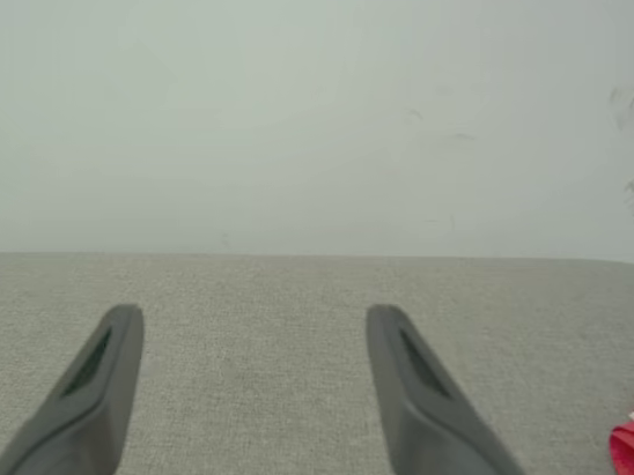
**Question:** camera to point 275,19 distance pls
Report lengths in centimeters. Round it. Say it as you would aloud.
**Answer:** sixty-one centimetres

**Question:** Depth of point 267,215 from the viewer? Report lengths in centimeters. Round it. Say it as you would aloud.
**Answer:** seventy centimetres

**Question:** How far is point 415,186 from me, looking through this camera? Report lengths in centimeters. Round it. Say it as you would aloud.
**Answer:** sixty-eight centimetres

